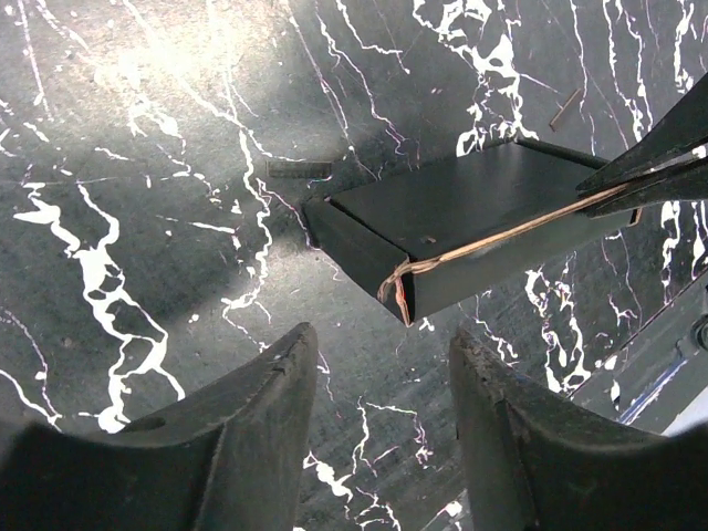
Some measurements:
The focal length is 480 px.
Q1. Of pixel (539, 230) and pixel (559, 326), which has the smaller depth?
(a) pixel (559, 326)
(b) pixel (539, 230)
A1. b

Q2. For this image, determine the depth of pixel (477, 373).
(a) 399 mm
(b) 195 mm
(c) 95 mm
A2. c

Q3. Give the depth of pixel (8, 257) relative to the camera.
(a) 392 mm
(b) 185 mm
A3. b

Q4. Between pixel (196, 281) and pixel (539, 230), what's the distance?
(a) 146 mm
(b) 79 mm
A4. a

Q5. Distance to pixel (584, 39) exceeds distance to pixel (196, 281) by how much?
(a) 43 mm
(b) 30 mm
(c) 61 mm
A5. c

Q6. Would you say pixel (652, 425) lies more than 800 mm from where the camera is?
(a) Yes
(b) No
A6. b

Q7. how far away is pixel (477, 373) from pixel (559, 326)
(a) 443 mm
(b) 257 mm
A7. b

